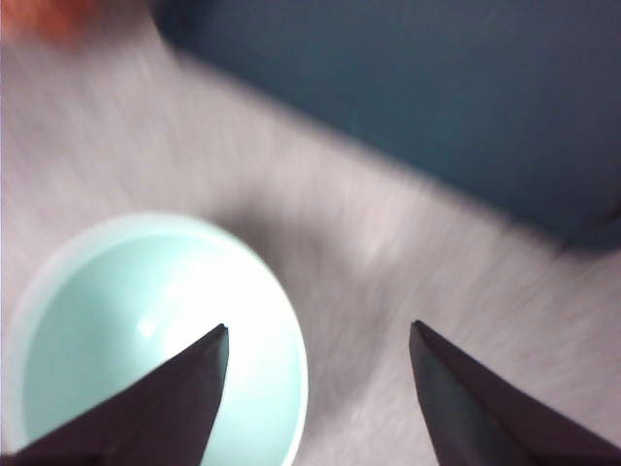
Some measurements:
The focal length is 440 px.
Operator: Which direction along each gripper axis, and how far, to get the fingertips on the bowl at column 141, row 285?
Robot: left 85 millimetres, then down 27 millimetres, then forward 81 millimetres
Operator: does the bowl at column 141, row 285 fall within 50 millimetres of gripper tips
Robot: no
